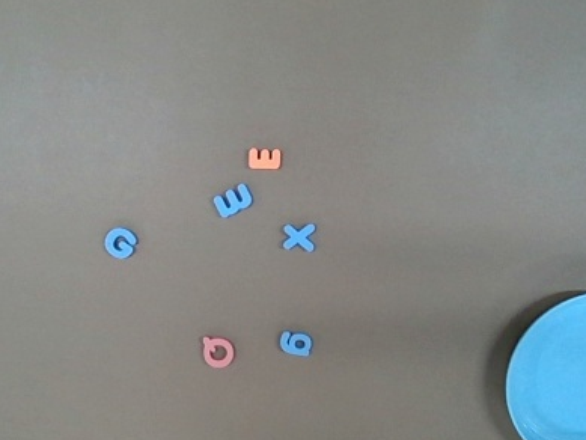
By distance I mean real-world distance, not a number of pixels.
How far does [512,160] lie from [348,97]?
0.605ft

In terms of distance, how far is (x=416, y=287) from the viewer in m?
0.639

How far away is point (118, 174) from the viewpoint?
0.605 m

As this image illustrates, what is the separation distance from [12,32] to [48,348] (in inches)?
13.24

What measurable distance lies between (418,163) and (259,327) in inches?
9.48

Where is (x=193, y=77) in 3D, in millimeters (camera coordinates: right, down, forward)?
(-104, -146, 605)

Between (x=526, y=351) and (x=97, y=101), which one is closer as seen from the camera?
(x=97, y=101)

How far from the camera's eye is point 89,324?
0.612m

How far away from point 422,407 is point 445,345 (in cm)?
7.4

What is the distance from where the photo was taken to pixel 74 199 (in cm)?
60.2

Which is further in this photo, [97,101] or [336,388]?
[336,388]

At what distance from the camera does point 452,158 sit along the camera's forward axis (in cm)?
63.3

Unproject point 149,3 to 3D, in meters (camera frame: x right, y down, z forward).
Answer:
(-0.147, -0.220, 0.597)

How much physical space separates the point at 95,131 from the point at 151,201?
92mm

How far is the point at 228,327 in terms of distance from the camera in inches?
24.61

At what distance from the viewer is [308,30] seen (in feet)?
2.008

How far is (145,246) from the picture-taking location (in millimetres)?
612

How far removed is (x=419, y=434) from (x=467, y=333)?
12.5cm

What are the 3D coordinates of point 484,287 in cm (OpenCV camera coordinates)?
(20.4, 7.3, 64.5)

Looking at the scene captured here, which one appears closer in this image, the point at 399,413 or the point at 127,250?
the point at 127,250

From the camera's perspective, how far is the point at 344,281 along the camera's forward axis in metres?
0.632
